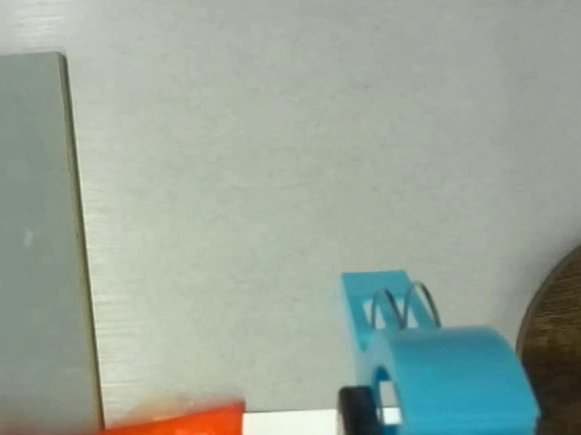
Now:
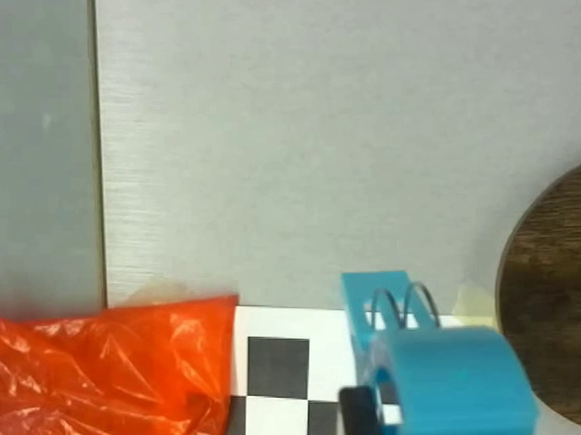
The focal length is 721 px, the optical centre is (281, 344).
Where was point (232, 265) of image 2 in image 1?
[236, 371]
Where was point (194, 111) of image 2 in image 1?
[183, 216]
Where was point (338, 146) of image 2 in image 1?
[337, 240]
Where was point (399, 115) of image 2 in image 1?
[397, 204]
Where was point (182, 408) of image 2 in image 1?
out of view
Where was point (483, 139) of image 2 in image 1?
[485, 222]
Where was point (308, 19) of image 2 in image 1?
[295, 116]
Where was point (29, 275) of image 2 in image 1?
[17, 400]
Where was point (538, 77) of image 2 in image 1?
[535, 156]
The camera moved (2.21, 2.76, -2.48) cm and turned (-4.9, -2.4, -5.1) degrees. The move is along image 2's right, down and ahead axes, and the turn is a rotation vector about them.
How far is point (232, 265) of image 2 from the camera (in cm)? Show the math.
Same point in image 1: (236, 371)
Lens distortion: small
Corrected for the turn = (236, 371) rotated by (4.9, 2.4, 5.1) degrees = (267, 307)
Disparity in y = 307 - 265 = 42 px
Pixels from centre = 307 - 344 = -37 px
Depth = (focal length * move down - pixels from centre * move ahead) / disparity = (721 * 2.76 - (-37) * (-2.48)) / 42 = (1989.96 - 91.76) / 42 = 1898.2 / 42 = 45.2 cm
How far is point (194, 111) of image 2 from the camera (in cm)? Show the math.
Same point in image 1: (183, 216)
Lens distortion: small
Corrected for the turn = (183, 216) rotated by (4.9, 2.4, 5.1) degrees = (227, 145)
Disparity in y = 145 - 111 = 34 px
Pixels from centre = 145 - 344 = -199 px
Depth = (focal length * move down - pixels from centre * move ahead) / disparity = (721 * 2.76 - (-199) * (-2.48)) / 34 = (1989.96 - 493.52) / 34 = 1496.44 / 34 = 44.0 cm
